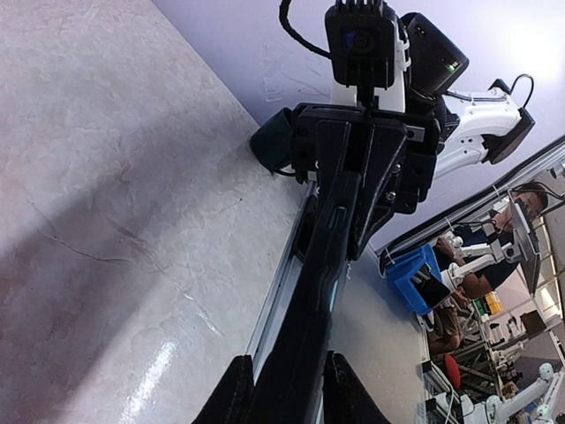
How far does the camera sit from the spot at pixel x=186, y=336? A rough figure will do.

Roughly 25 cm

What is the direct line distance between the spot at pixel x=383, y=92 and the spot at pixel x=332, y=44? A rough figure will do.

Roughly 6 cm

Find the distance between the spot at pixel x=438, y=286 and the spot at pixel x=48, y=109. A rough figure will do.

Roughly 88 cm

